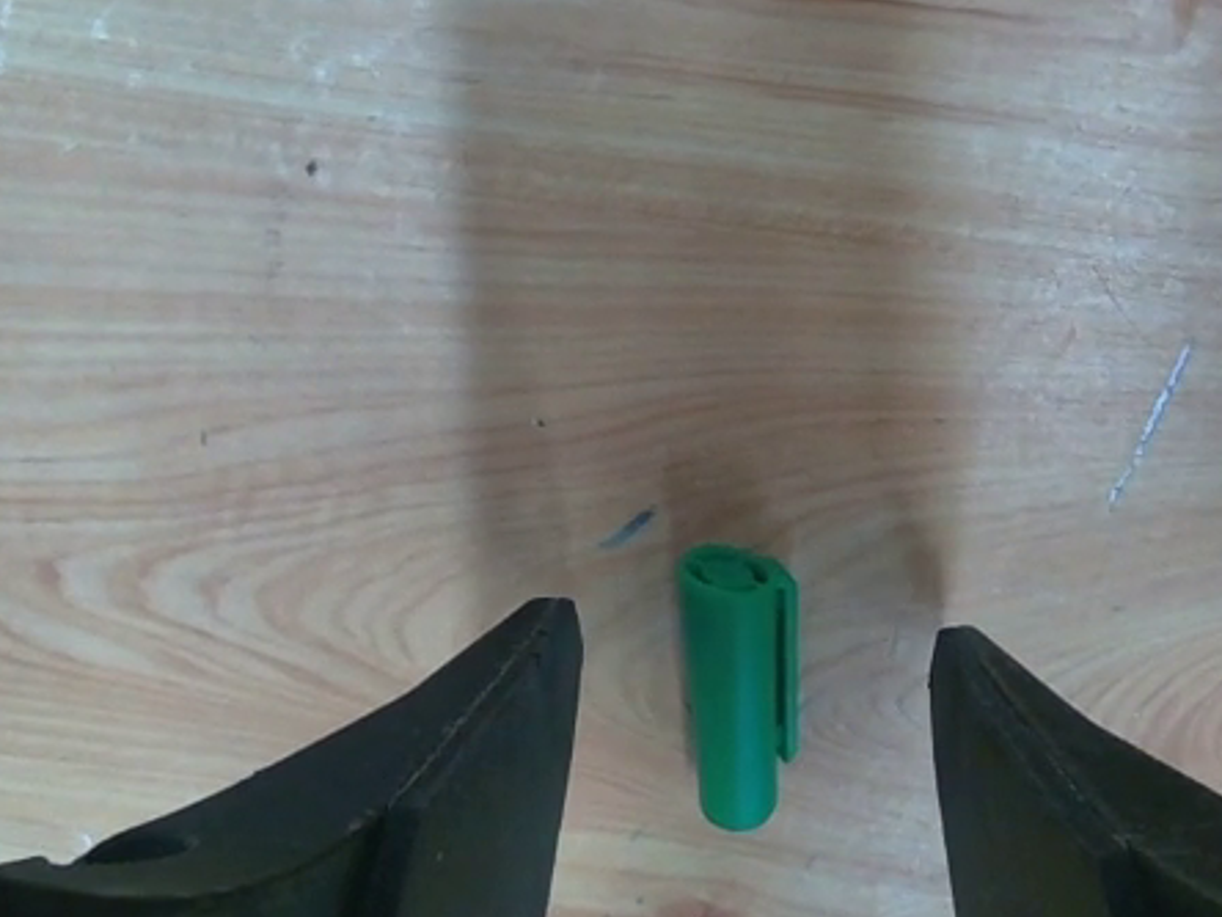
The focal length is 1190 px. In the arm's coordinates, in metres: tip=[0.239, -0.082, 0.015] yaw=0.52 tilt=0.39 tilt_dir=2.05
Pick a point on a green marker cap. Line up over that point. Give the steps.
Green marker cap: pixel (736, 678)
Spot straight below the gripper: (750, 641)
Error right in the picture ≈ -0.001 m
Error up in the picture ≈ -0.004 m
Picture right, in the arm's axes = (cos(yaw), sin(yaw)) = (cos(0.52), sin(0.52)) = (0.868, 0.497)
Picture up, in the arm's axes = (-sin(yaw), cos(yaw)) = (-0.497, 0.868)
Move = error right × picture right + error up × picture up = -0.001 × (0.868, 0.497) + (-0.004) × (-0.497, 0.868) = (0.001, -0.004) m
New position = tip + move = (0.239, -0.082) + (0.001, -0.004) = (0.240, -0.086) m
Distance to move = √(0.001² + (-0.004)²) = 0.004 m
Already lined up (within 0.02 m)? 0.004 < 0.02, so yes
